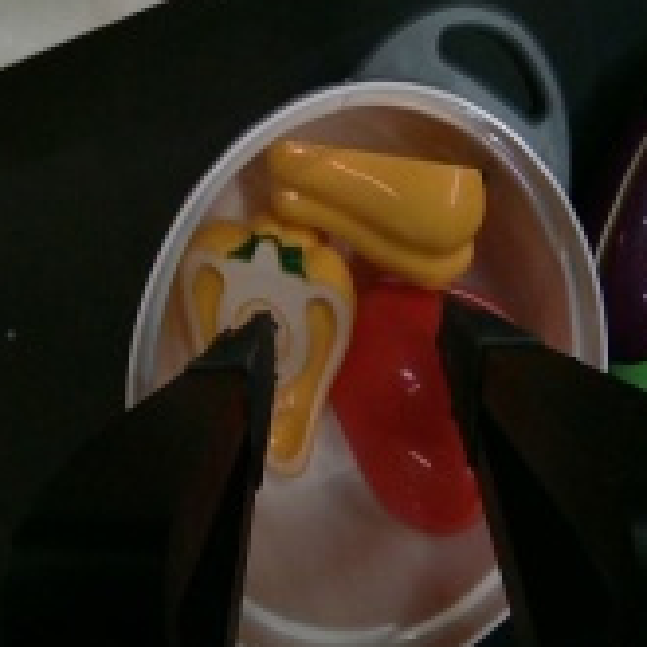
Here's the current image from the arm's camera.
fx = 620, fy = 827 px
**I want to know how far pixel (x=9, y=472) is from the camera. (in millimetres)**
Approx. 194 millimetres.

**Distance of pixel (x=198, y=99) from the lens? (in millimetres)**
Approx. 181 millimetres.

**Pixel (x=88, y=178) is how far from pixel (x=1, y=99)? (in millimetres)**
Approx. 28 millimetres.

**Depth reading at pixel (x=84, y=315)? (in millimetres)**
Approx. 188 millimetres.

**I'm wondering how far pixel (x=637, y=198) is from pixel (x=84, y=315). (in millimetres)**
Approx. 173 millimetres.

